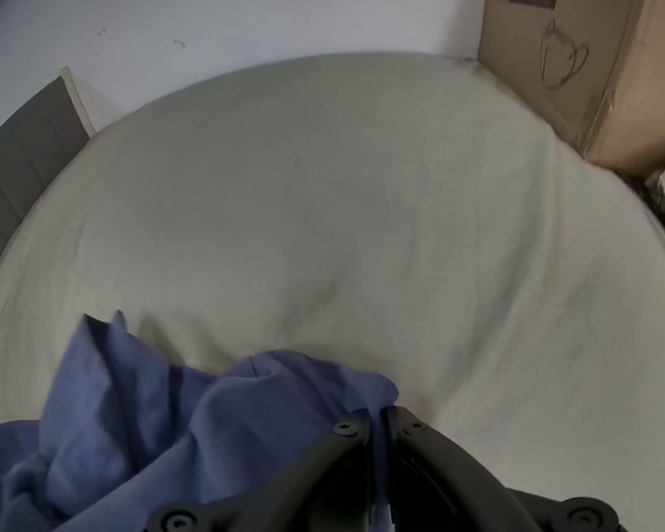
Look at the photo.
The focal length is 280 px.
From the viewpoint, the surface at 189,137 is farther than the surface at 291,335 by approximately 22.0 cm.
The distance from the camera to the surface at 427,386 is 12.0 cm.
As the crow flies, the surface at 370,322 to the surface at 427,386 is 4.6 cm.
The z-distance from the camera to the surface at 220,353 is 14.8 cm.
Relative to the camera, the surface at 349,136 sits at a depth of 28.0 cm.
The surface at 369,193 sits 21.2 cm from the camera.
The range from the camera to the surface at 370,322 is 14.6 cm.
